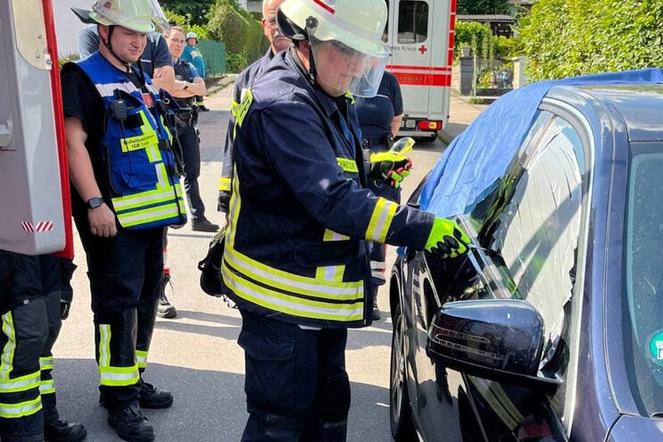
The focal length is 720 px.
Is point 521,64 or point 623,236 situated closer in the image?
point 623,236

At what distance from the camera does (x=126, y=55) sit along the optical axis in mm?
3206

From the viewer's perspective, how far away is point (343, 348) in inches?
94.1

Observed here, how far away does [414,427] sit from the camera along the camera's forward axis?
2.97m

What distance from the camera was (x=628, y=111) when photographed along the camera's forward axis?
2.04 metres

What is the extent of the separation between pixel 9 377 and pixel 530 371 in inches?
87.3

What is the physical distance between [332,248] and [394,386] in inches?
49.4

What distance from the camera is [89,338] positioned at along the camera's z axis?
4428mm

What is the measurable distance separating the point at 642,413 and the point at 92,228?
2.38m

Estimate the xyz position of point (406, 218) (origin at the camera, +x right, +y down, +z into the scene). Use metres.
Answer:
(0.21, -0.01, 2.05)

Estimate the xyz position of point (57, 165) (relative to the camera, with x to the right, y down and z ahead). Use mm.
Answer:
(-941, -190, 2514)

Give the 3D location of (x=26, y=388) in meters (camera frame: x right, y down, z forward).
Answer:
(-1.24, 0.68, 2.98)

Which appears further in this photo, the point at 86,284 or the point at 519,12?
the point at 519,12

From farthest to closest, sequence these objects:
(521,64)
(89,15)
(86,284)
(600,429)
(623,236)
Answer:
1. (521,64)
2. (86,284)
3. (89,15)
4. (623,236)
5. (600,429)

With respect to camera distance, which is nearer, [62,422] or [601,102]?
[601,102]

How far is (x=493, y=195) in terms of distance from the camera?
8.59 ft

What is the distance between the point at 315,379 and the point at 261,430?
226mm

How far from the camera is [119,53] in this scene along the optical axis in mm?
3199

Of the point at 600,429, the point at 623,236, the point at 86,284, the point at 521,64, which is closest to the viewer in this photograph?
the point at 600,429

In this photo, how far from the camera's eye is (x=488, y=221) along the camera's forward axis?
8.31ft

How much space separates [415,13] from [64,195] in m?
11.0

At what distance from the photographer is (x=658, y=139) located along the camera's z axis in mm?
1872

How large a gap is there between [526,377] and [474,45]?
957 inches
